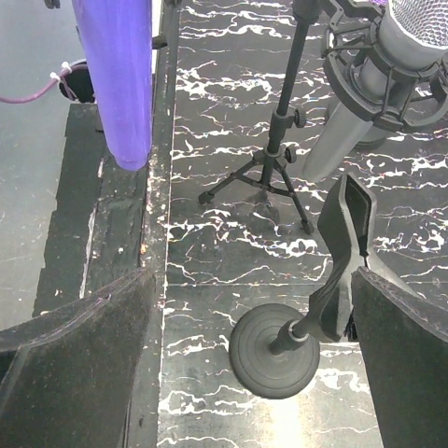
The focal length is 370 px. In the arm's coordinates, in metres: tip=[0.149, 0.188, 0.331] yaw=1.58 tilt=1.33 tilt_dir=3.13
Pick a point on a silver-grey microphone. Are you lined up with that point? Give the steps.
Silver-grey microphone: at (417, 32)
Where the gripper would land if lowered vertically: (224, 364)
Offset right in the image ~ 0.090 m
Offset up in the image ~ 0.140 m
Image right, in the arm's axes = (cos(yaw), sin(yaw)) = (cos(1.58), sin(1.58)) = (-0.009, 1.000)
Image up, in the arm's axes = (-sin(yaw), cos(yaw)) = (-1.000, -0.009)
Move = offset right * image right + offset up * image up = 0.090 * (-0.009, 1.000) + 0.140 * (-1.000, -0.009) = (-0.141, 0.089) m
Target = tip + move = (0.149, 0.188) + (-0.141, 0.089) = (0.008, 0.277) m
Distance to move = sqrt((-0.141)**2 + 0.089**2) = 0.167 m
Lined up (within 0.02 m)? 0.167 >= 0.02, so no
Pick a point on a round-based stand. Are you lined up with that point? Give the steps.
Round-based stand: at (276, 377)
Where the gripper would land if lowered vertically: (224, 364)
Offset right in the image ~ 0.062 m
Offset up in the image ~ -0.015 m
Image right, in the arm's axes = (cos(yaw), sin(yaw)) = (cos(1.58), sin(1.58)) = (-0.009, 1.000)
Image up, in the arm's axes = (-sin(yaw), cos(yaw)) = (-1.000, -0.009)
Move = offset right * image right + offset up * image up = 0.062 * (-0.009, 1.000) + (-0.015) * (-1.000, -0.009) = (0.014, 0.062) m
Target = tip + move = (0.149, 0.188) + (0.014, 0.062) = (0.163, 0.250) m
Distance to move = sqrt(0.014**2 + 0.062**2) = 0.064 m
Lined up (within 0.02 m)? 0.064 >= 0.02, so no
